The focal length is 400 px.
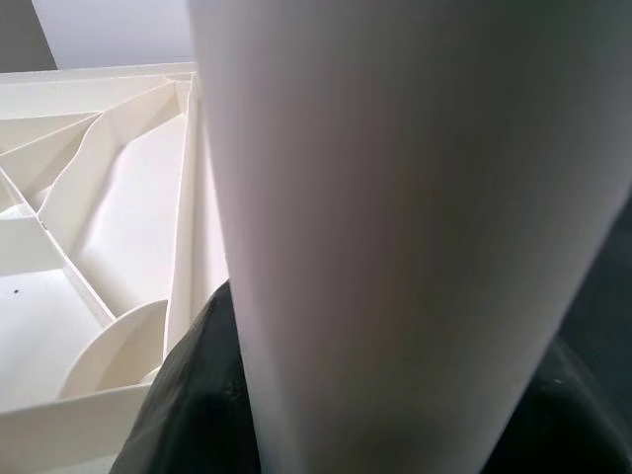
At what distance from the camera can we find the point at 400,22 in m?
0.041

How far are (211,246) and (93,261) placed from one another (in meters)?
0.074

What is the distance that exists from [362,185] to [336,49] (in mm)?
15

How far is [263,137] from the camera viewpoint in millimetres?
52

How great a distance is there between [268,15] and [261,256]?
0.032m

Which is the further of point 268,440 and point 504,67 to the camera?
point 268,440

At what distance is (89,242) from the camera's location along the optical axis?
10.13 inches

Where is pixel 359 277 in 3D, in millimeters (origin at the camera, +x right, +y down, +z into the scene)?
(6, 6, 54)

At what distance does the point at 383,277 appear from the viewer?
0.053 metres

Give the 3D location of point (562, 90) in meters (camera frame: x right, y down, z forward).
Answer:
(0.029, -0.016, 0.046)

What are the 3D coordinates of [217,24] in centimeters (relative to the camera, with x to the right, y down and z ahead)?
(-1.1, -2.4, 4.6)

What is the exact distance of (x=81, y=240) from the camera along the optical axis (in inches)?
10.16

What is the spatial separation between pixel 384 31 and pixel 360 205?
0.020 metres

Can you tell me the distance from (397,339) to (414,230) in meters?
0.017

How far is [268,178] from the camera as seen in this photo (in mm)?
54

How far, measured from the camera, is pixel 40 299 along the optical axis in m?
0.215

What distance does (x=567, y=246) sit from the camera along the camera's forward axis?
78mm

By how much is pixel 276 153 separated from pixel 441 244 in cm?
2.4

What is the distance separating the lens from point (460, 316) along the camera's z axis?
56 mm
